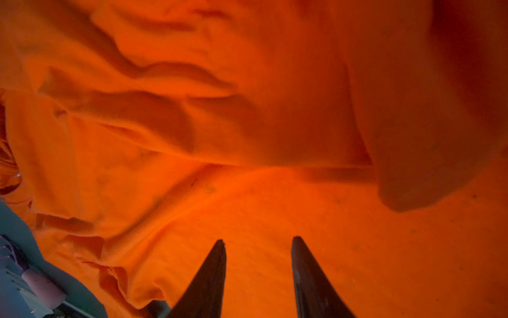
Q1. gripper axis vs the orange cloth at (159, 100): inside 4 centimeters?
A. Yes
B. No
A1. B

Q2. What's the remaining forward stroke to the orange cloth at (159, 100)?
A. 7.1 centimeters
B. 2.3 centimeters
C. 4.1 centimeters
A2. A

